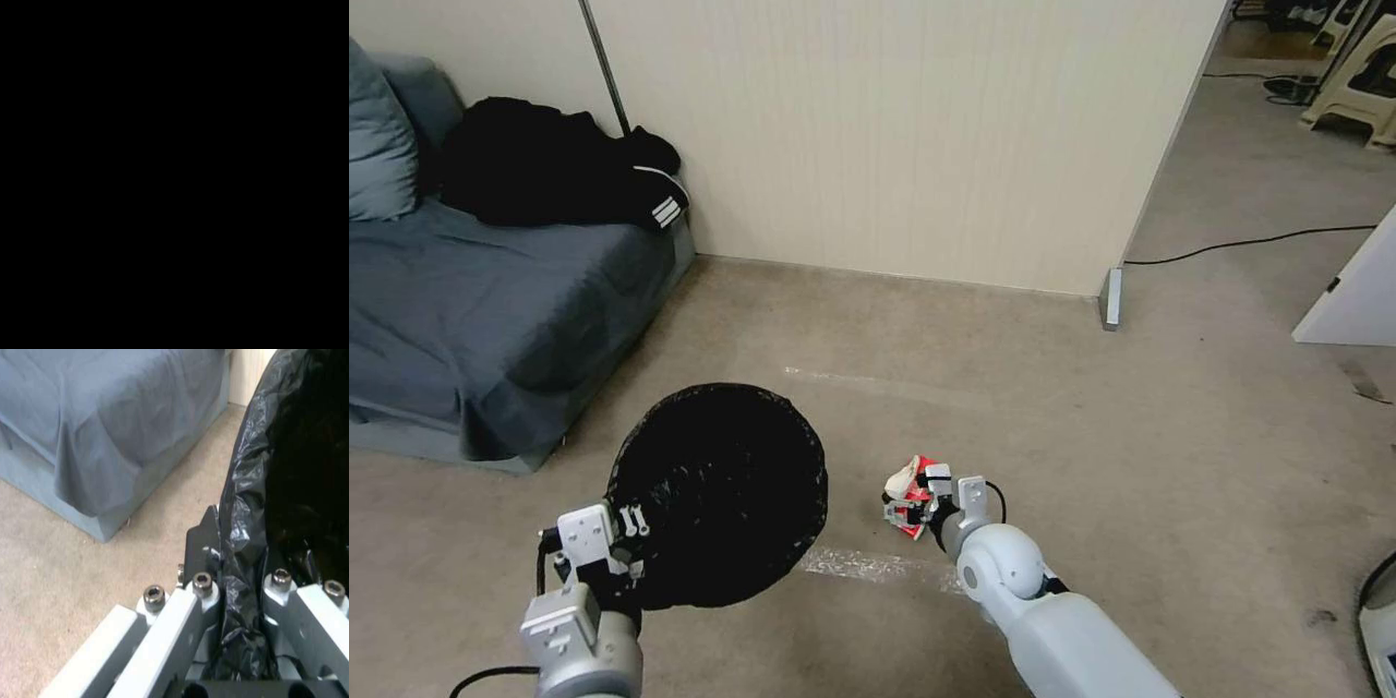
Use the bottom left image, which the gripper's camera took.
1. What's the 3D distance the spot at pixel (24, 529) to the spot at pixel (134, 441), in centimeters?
about 41.8cm
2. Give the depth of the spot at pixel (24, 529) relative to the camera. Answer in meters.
about 0.736m
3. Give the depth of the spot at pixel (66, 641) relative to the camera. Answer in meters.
about 0.510m
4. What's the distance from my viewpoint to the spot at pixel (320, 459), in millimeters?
about 167mm
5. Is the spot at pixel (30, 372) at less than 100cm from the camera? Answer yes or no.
yes
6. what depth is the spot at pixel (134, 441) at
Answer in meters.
about 0.559m
